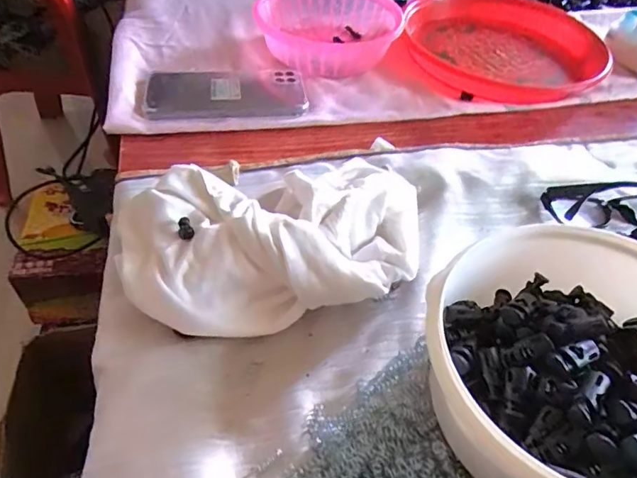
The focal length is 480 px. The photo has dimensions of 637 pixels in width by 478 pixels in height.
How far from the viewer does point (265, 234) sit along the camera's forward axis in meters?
0.301

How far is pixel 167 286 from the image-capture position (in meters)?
0.308

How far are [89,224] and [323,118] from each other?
438 mm

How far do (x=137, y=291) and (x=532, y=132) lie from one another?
439 millimetres

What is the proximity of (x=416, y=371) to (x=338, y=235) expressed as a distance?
10.1 cm

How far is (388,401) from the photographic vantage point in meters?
0.295

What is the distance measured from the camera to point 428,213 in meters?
0.398

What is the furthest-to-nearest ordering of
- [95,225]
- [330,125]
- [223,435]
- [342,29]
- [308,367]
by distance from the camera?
[95,225], [342,29], [330,125], [308,367], [223,435]

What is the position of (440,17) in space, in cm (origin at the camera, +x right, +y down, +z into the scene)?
(16.7, -30.4, 66.1)

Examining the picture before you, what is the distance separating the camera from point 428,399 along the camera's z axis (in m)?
0.295

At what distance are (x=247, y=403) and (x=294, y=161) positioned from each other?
0.234 meters

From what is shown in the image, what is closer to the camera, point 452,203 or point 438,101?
point 452,203

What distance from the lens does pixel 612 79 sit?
57.6 centimetres

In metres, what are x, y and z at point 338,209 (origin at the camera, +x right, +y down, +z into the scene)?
(0.013, -0.020, 0.321)

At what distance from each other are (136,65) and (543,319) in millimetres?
501

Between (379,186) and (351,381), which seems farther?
(379,186)

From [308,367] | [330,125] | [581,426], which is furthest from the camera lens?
[330,125]

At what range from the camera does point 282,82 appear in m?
0.535

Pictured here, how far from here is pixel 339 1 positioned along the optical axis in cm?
63.8

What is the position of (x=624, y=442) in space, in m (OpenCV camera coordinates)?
(0.136, 0.090, 0.214)

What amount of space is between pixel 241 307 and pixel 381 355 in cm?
9.7

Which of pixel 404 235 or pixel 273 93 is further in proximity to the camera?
pixel 273 93

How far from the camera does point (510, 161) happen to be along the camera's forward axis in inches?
17.59
